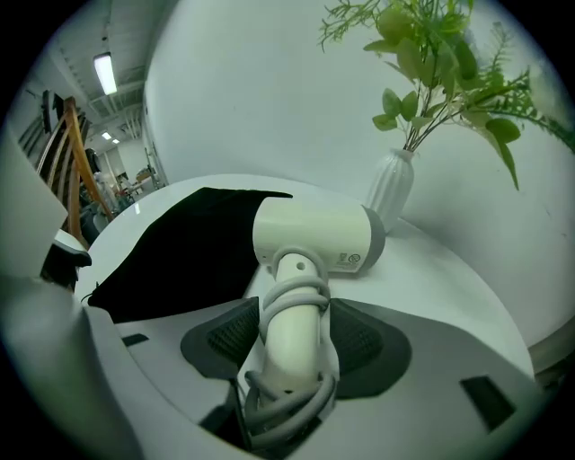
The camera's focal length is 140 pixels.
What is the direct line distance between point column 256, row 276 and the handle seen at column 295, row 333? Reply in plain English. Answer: Taking depth into account, point column 256, row 276 and the handle seen at column 295, row 333 are 3.7 inches apart.
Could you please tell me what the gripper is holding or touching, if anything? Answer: The gripper is holding a white hair dryer by its handle, which has a grey cord wrapped around it.
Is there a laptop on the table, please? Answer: No, there isn't.
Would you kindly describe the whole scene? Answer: A gripper is over a round white table next to a pale wall, with a white hair dryer between its dark fingers. A black piece of fabric lies on the table, and a white ribbed vase with green leafy stems stands near the wall. On the left, a wooden frame and a room with ceiling lights can be seen in the background.
